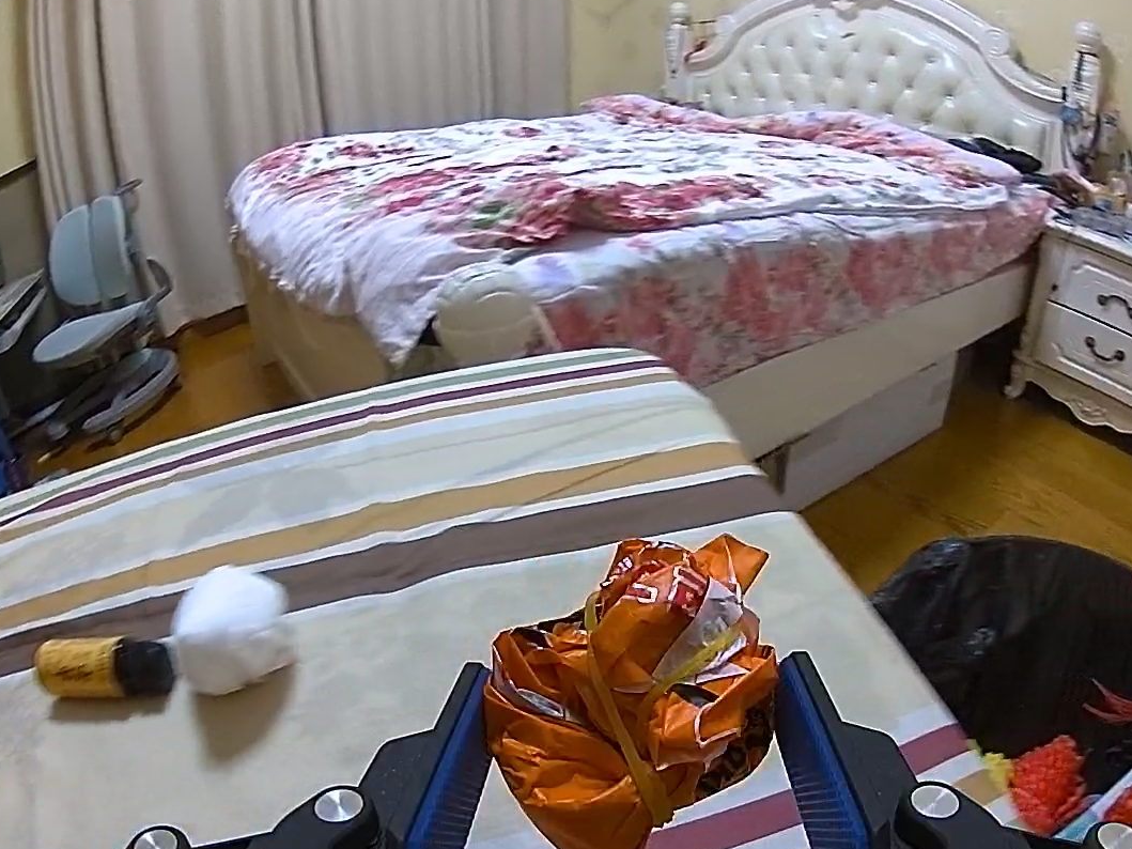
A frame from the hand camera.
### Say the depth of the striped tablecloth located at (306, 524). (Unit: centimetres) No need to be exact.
28 centimetres or so.

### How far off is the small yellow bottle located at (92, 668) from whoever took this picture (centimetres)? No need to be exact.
About 18 centimetres.

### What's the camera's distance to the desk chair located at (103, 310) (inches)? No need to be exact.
Looks like 66 inches.

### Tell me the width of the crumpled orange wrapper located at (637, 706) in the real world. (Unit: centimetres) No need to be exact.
It measures about 5 centimetres.

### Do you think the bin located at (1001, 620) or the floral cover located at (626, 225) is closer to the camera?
The bin is nearer the lens.

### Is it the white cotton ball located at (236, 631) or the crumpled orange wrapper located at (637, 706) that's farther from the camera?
The white cotton ball sits farther back.

